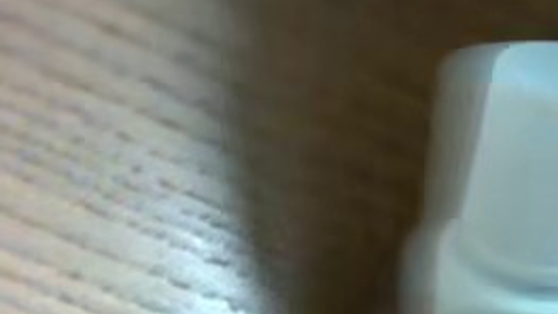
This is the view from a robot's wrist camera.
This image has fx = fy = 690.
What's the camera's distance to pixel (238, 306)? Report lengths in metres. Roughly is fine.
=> Approximately 0.09 metres.
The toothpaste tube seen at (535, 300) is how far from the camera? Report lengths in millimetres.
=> The toothpaste tube seen at (535, 300) sits about 59 millimetres away.
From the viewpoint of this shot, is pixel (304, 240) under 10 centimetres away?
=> Yes
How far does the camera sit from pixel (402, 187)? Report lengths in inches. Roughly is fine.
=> 3 inches.
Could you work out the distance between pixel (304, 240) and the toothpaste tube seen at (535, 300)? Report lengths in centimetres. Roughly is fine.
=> It comes to 3 centimetres.
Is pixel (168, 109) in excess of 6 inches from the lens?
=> No
